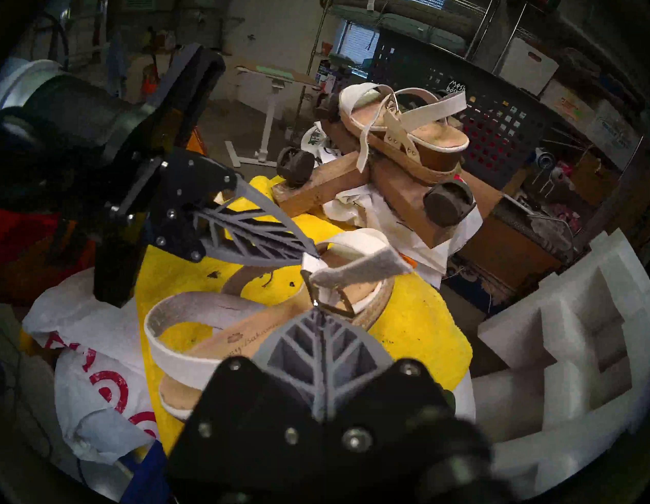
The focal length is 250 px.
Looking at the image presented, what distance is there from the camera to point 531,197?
1620 millimetres

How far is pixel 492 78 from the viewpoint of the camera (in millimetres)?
463

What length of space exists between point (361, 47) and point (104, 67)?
7.433ft

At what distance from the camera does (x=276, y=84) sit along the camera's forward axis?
1730 millimetres

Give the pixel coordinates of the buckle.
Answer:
(328, 297)

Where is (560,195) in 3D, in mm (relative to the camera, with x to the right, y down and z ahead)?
(1669, -389, 1491)

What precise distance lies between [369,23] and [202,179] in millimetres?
2372

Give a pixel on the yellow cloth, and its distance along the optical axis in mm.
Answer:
(414,318), 292 mm

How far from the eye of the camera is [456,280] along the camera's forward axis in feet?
5.695

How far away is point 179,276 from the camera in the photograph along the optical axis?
21.6 centimetres

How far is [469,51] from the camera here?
1.419 m

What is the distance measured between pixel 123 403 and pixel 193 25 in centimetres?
354.8

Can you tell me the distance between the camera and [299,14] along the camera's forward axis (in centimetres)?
210.0

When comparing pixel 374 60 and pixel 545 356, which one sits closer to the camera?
pixel 374 60

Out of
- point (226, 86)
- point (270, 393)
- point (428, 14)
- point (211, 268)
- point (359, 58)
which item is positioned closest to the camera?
point (270, 393)

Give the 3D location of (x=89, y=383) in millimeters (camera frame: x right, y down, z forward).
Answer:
(-187, 106, 156)

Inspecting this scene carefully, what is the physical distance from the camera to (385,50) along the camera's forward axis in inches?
22.30

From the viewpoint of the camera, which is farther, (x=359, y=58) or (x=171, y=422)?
(x=359, y=58)

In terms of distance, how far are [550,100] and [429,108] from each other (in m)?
1.881
